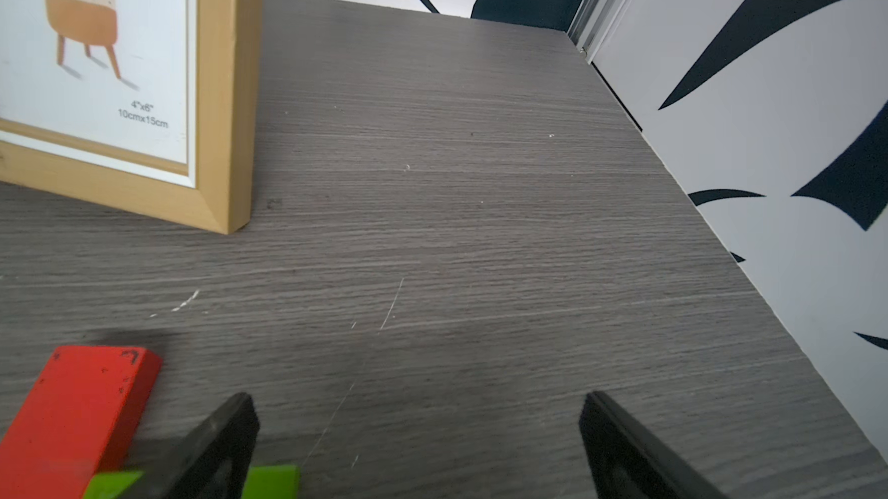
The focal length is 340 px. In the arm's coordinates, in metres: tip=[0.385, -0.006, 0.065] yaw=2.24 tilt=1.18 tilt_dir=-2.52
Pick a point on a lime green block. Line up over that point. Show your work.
Lime green block: at (270, 490)
Where the gripper would land: (407, 444)
Error right in the image ≈ -0.046 m
Error up in the image ≈ -0.016 m
Image right, in the arm's axes = (cos(yaw), sin(yaw)) = (cos(2.24), sin(2.24)) = (-0.620, 0.784)
Image up, in the arm's axes = (-sin(yaw), cos(yaw)) = (-0.784, -0.620)
Move = error right × image right + error up × image up = -0.046 × (-0.620, 0.784) + (-0.016) × (-0.784, -0.620) = (0.041, -0.026) m
New position = tip + move = (0.385, -0.006) + (0.041, -0.026) = (0.426, -0.032) m
Distance to move = √(0.041² + (-0.026)²) = 0.049 m
Lined up already (within 0.02 m)? 0.049 ≥ 0.02, so no
